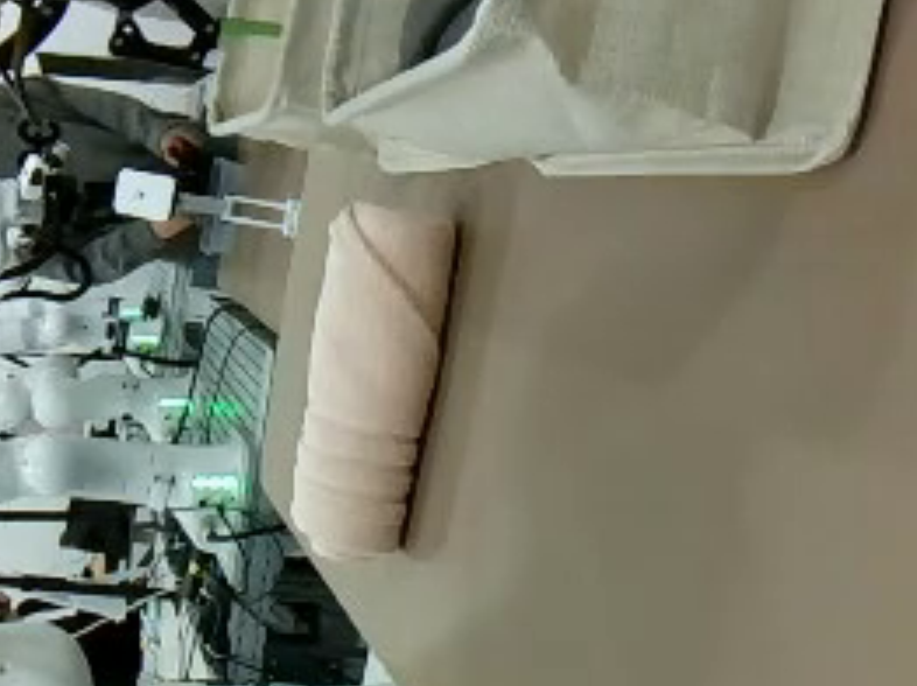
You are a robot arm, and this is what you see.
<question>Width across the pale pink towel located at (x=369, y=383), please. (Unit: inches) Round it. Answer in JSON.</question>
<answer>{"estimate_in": 3}</answer>
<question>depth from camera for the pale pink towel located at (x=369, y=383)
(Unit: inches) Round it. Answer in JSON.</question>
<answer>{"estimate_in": 29}</answer>
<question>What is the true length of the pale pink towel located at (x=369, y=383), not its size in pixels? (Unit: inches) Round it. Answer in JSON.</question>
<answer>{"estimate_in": 8}</answer>
